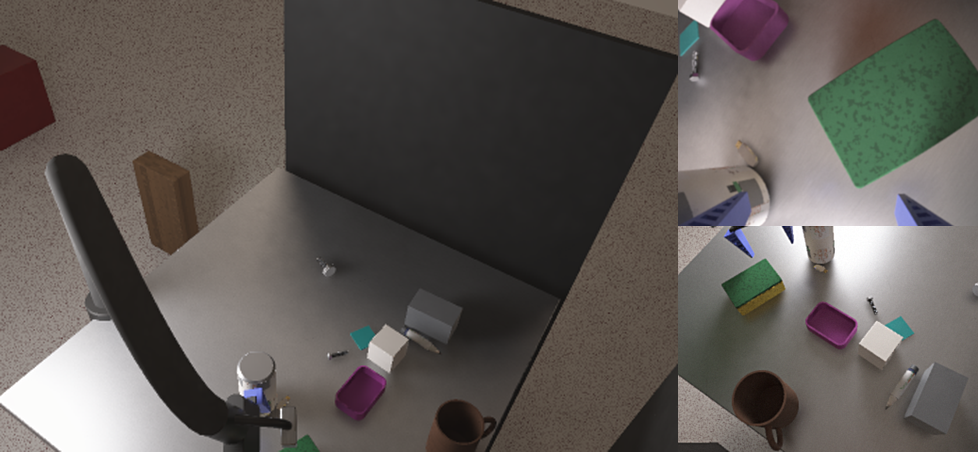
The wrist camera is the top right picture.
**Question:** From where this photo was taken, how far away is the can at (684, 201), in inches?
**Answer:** 4.0in

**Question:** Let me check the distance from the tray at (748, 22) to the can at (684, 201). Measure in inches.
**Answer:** 7.9in

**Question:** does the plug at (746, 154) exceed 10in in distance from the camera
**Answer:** no

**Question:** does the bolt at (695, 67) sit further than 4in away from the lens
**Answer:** yes

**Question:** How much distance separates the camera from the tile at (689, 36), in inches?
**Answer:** 10.5in

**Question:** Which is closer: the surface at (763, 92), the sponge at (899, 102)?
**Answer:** the sponge at (899, 102)

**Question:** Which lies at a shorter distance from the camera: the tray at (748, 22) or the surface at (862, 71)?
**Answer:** the surface at (862, 71)

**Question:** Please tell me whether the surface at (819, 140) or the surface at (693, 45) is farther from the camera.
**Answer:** the surface at (693, 45)

